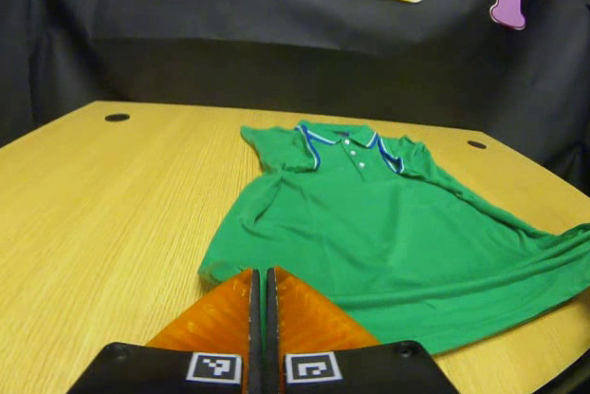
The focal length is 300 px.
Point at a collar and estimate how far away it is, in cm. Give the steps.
Location: (360, 136)
Endpoints: (300, 124), (376, 138)
Span in pixels = sqrt((376 - 300)**2 + (138 - 124)**2) = 77 px
Real span ~ 14.2 cm
Depth = focal length * real span / span in pixels = 300 * 14.2 / 77 = 55.3 cm
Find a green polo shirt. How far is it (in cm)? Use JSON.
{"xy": [441, 271], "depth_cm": 21.9}
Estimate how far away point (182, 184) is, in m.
0.345
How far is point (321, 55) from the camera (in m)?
0.638
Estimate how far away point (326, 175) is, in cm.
38.4
